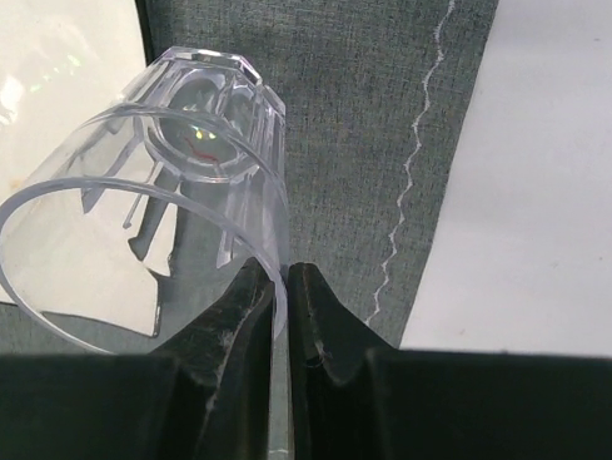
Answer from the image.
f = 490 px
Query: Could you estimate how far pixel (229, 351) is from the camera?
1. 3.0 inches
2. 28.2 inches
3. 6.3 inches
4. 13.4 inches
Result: 1
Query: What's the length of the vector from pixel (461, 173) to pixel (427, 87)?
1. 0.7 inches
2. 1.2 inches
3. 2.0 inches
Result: 3
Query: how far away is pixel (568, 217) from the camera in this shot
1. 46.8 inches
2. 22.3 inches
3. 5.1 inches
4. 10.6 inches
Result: 4
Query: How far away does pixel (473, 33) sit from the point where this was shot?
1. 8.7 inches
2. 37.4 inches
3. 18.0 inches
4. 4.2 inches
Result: 1
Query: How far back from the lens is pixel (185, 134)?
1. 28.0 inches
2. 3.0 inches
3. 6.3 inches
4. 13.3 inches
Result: 3
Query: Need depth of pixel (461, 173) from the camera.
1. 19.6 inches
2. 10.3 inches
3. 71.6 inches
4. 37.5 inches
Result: 2
